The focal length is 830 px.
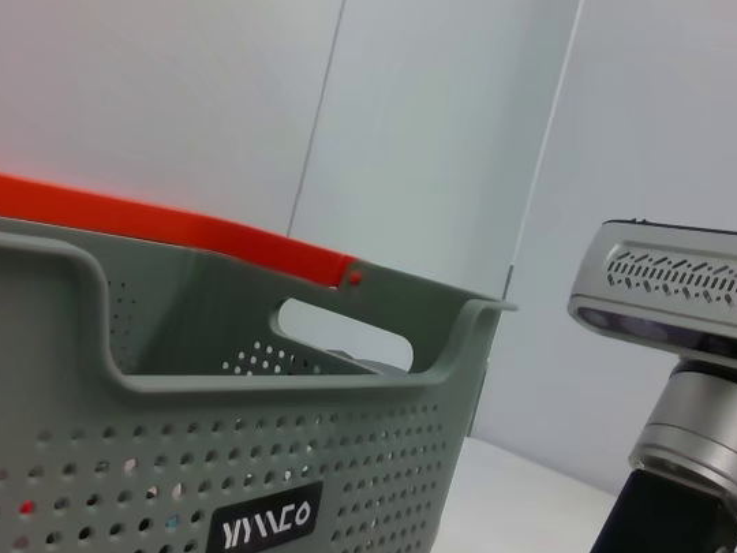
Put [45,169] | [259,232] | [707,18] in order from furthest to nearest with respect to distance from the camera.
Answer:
[707,18] > [259,232] > [45,169]

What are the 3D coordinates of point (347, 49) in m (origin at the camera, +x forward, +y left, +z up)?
(0.655, 0.017, 0.179)

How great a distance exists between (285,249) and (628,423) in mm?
501

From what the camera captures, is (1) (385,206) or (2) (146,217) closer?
(2) (146,217)

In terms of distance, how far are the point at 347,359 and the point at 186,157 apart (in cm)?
17.6

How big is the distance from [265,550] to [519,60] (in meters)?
0.672

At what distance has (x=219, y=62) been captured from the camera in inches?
22.03

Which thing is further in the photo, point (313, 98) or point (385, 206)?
point (385, 206)

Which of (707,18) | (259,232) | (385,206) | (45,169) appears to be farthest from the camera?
(707,18)

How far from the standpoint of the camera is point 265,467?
296 millimetres

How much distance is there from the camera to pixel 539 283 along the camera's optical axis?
0.947 m

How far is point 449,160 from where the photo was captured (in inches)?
31.80

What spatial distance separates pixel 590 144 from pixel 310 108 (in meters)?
0.407

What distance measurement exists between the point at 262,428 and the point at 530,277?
702 millimetres

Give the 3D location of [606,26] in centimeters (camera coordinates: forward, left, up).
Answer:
(92.3, -26.2, 27.6)

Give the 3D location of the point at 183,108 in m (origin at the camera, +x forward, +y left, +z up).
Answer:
(0.547, 0.122, 0.111)

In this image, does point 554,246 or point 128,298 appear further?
point 554,246

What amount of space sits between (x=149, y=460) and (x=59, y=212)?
0.277 metres

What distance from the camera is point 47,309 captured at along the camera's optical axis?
0.704 ft

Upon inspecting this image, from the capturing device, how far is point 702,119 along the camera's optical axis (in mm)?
864

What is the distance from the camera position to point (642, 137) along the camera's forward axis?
0.895m

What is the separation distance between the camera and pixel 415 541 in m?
0.408

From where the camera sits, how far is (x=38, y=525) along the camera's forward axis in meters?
0.233
